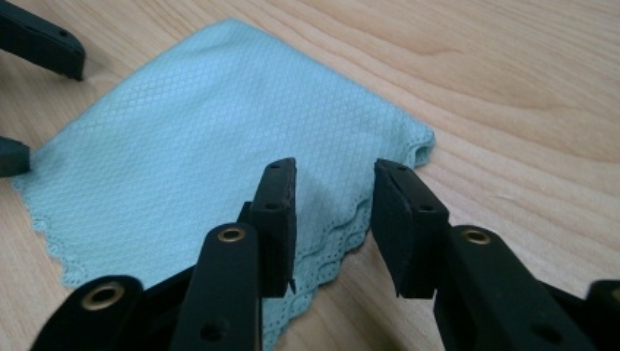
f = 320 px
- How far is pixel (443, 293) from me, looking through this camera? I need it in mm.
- 69 millimetres
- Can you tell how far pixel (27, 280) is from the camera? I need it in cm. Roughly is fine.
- 11 centimetres
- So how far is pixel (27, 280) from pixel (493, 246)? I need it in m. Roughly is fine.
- 0.15 metres
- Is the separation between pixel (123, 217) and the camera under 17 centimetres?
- Yes
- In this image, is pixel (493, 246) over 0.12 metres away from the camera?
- No
